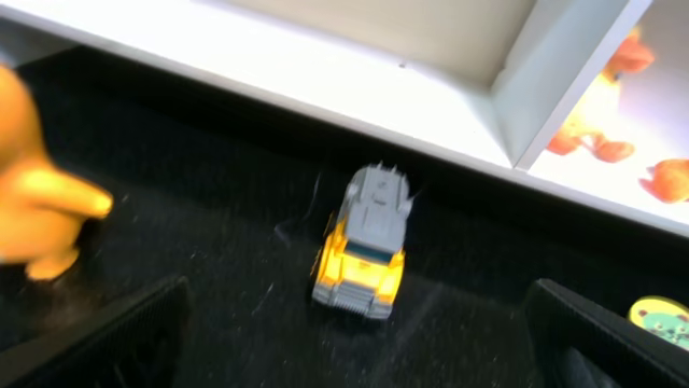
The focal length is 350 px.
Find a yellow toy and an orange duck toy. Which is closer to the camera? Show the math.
Yellow toy: pixel (357, 271), depth ≈ 23.3 cm
Orange duck toy: pixel (592, 118), depth ≈ 32.2 cm
Depths: 23.3 < 32.2
Closer: yellow toy
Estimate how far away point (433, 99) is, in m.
0.358
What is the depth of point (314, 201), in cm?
34.6
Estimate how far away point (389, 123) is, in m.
0.297
